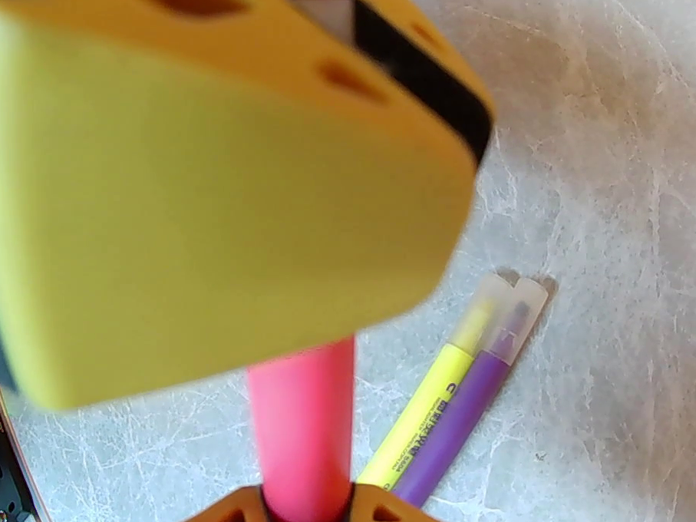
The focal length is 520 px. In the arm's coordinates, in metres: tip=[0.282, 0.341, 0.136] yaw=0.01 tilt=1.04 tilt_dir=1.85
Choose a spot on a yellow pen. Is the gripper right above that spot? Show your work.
Yellow pen: pixel (423, 408)
Where the gripper would land: (428, 491)
Gap right in the image ≈ 0.001 m
Gap up in the image ≈ 0.036 m
Image right, in the arm's axes = (cos(yaw), sin(yaw)) = (cos(0.01), sin(0.01)) = (1.000, 0.010)
Image up, in the arm's axes = (-sin(yaw), cos(yaw)) = (-0.010, 1.000)
Move = gap right * image right + gap up * image up = 0.001 * (1.000, 0.010) + 0.036 * (-0.010, 1.000) = (0.001, 0.036) m
New position = tip + move = (0.282, 0.341) + (0.001, 0.036) = (0.283, 0.377) m
Distance to move = sqrt(0.001^2 + 0.036^2) = 0.036 m
Lined up (within 0.02 m)? 0.036 >= 0.02, so no
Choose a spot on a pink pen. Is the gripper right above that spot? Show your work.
Pink pen: pixel (307, 416)
Where the gripper would land: (428, 491)
Gap right in the image ≈ 0.013 m, after correcting for the viewing angle (in raw pixels, the point is left of the landing spot)
Gap up in the image ≈ 0.011 m
Image right, in the arm's axes = (cos(yaw), sin(yaw)) = (cos(0.01), sin(0.01)) = (1.000, 0.010)
Image up, in the arm's axes = (-sin(yaw), cos(yaw)) = (-0.010, 1.000)
Move = gap right * image right + gap up * image up = 0.013 * (1.000, 0.010) + 0.011 * (-0.010, 1.000) = (0.013, 0.011) m
New position = tip + move = (0.282, 0.341) + (0.013, 0.011) = (0.295, 0.352) m
Distance to move = sqrt(0.013^2 + 0.011^2) = 0.017 m
Lined up (within 0.02 m)? 0.017 < 0.02, so yes
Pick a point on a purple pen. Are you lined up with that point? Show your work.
Purple pen: pixel (460, 420)
Where the gripper would land: (428, 491)
Gap right in the image ≈ 0.016 m
Gap up in the image ≈ 0.028 m
Image right, in the arm's axes = (cos(yaw), sin(yaw)) = (cos(0.01), sin(0.01)) = (1.000, 0.010)
Image up, in the arm's axes = (-sin(yaw), cos(yaw)) = (-0.010, 1.000)
Move = gap right * image right + gap up * image up = 0.016 * (1.000, 0.010) + 0.028 * (-0.010, 1.000) = (0.016, 0.028) m
New position = tip + move = (0.282, 0.341) + (0.016, 0.028) = (0.298, 0.369) m
Distance to move = sqrt(0.016^2 + 0.028^2) = 0.032 m
Lined up (within 0.02 m)? 0.032 >= 0.02, so no
